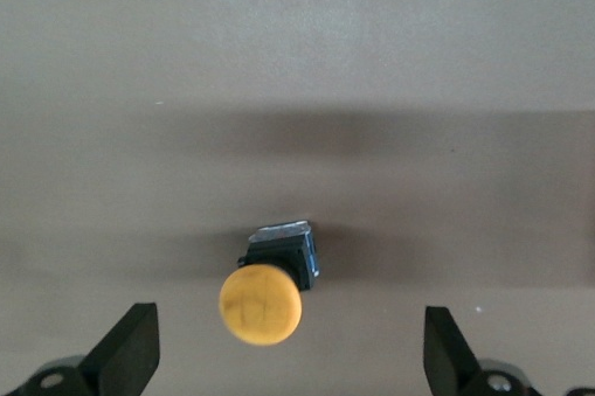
Please tell me the depth of the yellow button at (258, 297) as seen from the camera. (Unit: centimeters)
About 20.7 centimeters from the camera.
From this photo, how wide is the yellow button at (258, 297)? (Unit: centimeters)
I'd say 3.8 centimeters.
